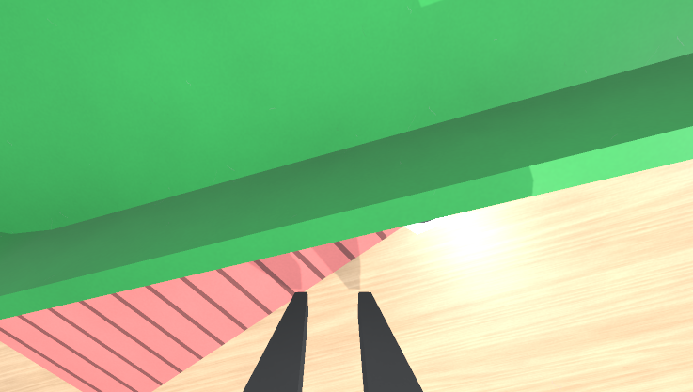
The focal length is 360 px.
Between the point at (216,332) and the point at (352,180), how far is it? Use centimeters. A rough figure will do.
9 centimeters
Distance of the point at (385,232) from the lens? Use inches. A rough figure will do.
5 inches
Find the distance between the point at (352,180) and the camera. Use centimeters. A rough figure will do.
8 centimeters
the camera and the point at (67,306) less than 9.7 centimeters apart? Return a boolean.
False
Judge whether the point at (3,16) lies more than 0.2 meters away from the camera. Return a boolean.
False
